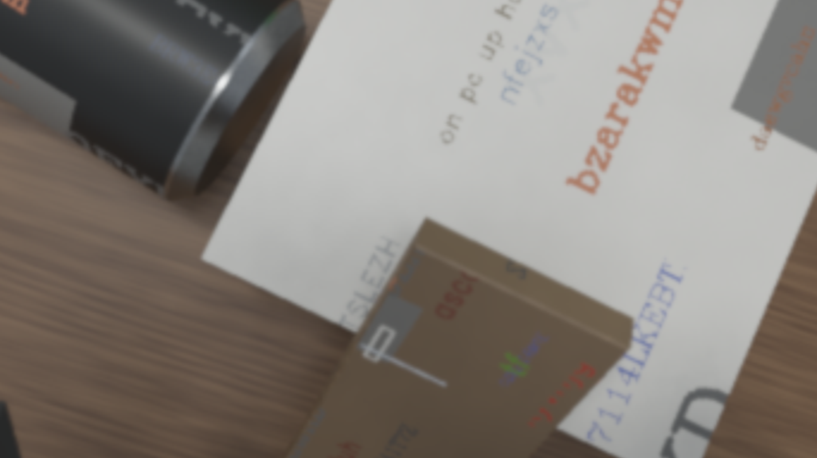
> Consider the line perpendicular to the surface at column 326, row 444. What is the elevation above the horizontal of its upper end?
About 43 degrees
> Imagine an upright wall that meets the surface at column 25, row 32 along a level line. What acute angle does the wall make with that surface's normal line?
About 27 degrees
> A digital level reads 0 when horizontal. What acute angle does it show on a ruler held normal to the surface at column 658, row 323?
About 90 degrees
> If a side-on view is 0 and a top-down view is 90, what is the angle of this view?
About 85 degrees
